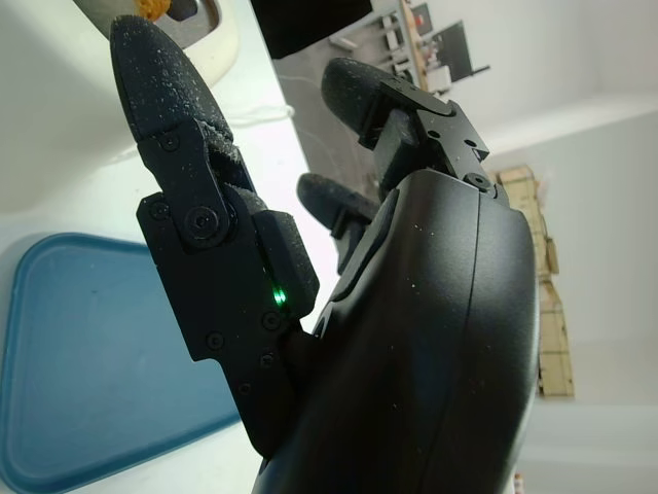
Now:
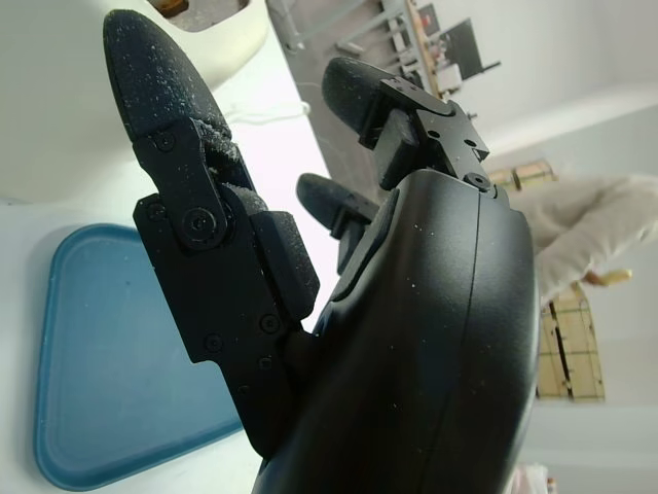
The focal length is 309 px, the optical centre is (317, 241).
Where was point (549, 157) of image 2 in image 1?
[531, 163]
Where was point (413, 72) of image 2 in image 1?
[405, 71]
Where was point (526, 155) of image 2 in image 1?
[509, 160]
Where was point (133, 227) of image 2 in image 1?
[101, 236]
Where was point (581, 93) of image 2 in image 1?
[566, 101]
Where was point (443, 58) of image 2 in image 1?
[435, 58]
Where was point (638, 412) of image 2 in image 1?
[607, 411]
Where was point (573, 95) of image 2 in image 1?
[558, 102]
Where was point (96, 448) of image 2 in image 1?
[59, 455]
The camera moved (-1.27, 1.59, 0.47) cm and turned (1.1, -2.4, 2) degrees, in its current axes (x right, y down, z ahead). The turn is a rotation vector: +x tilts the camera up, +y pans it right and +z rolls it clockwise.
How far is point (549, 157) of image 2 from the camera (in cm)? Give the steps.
Match in image 1: (531, 163)
Lens distortion: small
Without the rotation = (531, 163) rotated by (-1.1, 2.4, -2) degrees = (547, 159)
Parallax in x = 547 - 549 = -2 px, too small to triangulate
Depth by eye ≈ 274.6 cm
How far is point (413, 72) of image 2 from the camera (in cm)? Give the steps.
Match in image 1: (405, 71)
Lens distortion: small
Without the rotation = (405, 71) rotated by (-1.1, 2.4, -2) degrees = (412, 73)
Parallax in x = 412 - 413 = -1 px, too small to triangulate
Depth by eye ≈ 329.3 cm
